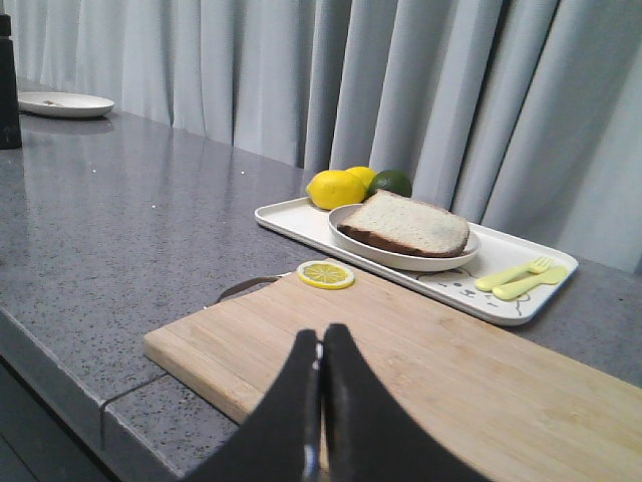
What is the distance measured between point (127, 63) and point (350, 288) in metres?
1.14

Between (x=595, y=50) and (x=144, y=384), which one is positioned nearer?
(x=144, y=384)

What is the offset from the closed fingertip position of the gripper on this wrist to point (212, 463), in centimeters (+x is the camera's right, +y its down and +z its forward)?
(-1.7, -0.1, -5.2)

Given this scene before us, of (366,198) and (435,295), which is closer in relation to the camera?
(435,295)

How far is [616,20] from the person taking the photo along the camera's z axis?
26.33 inches

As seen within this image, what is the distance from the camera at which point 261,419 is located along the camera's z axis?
76 mm

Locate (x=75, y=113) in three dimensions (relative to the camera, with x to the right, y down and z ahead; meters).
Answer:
(-0.585, -0.279, 1.204)

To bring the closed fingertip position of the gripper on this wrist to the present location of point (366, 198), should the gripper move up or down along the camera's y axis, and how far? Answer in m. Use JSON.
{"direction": "up", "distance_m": 0.081}

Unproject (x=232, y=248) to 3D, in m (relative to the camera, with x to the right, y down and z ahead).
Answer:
(-0.102, 0.023, 0.588)

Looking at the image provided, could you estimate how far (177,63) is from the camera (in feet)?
4.00

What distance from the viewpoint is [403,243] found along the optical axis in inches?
22.15

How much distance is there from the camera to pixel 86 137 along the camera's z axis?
1040 mm

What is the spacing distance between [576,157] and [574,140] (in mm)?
26

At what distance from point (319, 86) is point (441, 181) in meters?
0.32

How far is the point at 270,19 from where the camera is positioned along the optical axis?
100.3 centimetres

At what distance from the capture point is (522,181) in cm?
76.8

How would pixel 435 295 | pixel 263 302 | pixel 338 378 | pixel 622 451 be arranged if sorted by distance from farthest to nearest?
pixel 435 295, pixel 263 302, pixel 622 451, pixel 338 378

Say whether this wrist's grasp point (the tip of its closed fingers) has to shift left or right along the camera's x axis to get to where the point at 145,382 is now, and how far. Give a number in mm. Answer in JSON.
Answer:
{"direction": "left", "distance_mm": 123}

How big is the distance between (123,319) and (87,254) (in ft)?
0.47

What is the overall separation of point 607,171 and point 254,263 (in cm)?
53.1

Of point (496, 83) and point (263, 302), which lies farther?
point (496, 83)

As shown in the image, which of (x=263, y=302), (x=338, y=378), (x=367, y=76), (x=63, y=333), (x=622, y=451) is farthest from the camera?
(x=367, y=76)

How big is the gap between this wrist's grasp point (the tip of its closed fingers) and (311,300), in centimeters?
33.7

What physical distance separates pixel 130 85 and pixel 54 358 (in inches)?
46.21

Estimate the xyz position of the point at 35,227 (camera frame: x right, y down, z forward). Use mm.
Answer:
(-326, -2, 575)

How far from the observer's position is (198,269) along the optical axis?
1.722 feet

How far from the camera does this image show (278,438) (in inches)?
2.78
